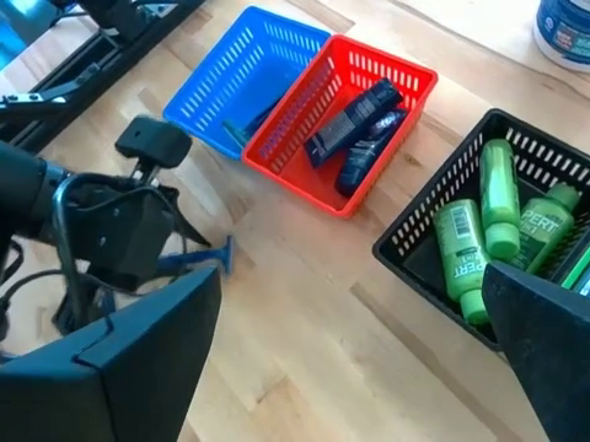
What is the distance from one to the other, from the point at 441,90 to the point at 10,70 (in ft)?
1.953

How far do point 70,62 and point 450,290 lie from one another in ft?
1.809

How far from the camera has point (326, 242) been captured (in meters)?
0.371

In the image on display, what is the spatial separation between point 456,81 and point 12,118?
50.0 cm

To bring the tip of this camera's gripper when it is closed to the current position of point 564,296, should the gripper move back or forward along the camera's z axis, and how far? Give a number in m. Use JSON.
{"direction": "back", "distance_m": 0.029}

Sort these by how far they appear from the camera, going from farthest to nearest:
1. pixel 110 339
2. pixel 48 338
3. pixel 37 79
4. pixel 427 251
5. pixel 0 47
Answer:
pixel 0 47 > pixel 37 79 > pixel 48 338 > pixel 427 251 > pixel 110 339

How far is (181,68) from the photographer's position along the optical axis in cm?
50.7

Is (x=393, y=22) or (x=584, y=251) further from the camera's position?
(x=393, y=22)

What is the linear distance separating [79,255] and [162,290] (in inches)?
8.65

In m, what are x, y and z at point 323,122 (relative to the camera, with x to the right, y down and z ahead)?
(0.030, -0.100, 0.404)

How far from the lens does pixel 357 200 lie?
0.324 m

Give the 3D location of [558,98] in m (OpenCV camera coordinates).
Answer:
(0.245, -0.114, 0.352)

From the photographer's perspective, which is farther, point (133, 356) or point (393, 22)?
point (393, 22)

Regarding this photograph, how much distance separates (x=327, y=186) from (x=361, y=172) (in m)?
0.043

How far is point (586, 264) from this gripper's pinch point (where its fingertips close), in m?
0.225

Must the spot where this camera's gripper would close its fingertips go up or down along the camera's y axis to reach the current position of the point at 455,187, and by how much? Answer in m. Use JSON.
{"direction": "up", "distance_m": 0.047}

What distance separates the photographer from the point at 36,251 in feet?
1.554

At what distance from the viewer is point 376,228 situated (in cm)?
36.1

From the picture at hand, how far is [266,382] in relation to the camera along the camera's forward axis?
34.5 centimetres

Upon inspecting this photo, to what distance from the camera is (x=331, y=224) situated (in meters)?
0.376

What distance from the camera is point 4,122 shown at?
48.4 centimetres

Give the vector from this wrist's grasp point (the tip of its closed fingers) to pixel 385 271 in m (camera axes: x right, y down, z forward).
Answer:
(0.061, 0.026, 0.237)

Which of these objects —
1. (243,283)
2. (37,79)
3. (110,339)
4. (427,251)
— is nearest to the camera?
(110,339)

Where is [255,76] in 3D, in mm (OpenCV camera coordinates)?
(-44, -163, 454)

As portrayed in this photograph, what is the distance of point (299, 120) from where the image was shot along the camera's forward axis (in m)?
0.390

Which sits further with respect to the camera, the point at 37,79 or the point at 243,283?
the point at 37,79

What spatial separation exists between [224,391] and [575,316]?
1.086 feet
